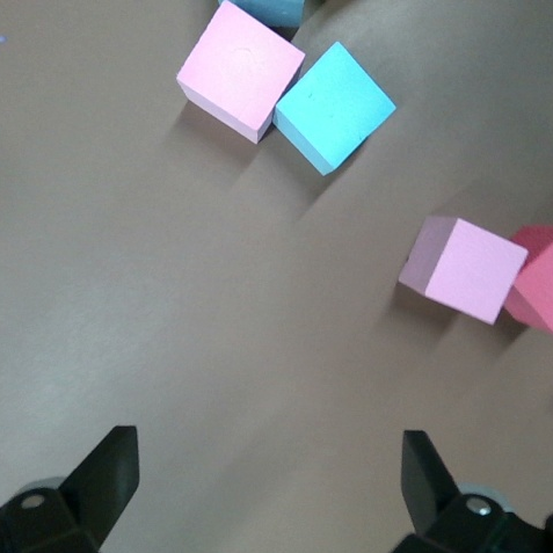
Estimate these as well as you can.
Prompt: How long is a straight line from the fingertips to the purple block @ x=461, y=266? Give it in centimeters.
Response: 21.6 centimeters

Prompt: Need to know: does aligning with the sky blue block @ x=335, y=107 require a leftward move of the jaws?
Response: Nope

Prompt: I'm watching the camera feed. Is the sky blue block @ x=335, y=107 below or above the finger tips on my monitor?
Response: Above

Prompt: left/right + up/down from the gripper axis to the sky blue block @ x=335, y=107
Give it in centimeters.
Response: Right: 3.5 centimeters; up: 16.8 centimeters

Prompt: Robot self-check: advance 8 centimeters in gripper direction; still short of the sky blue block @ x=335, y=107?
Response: Yep

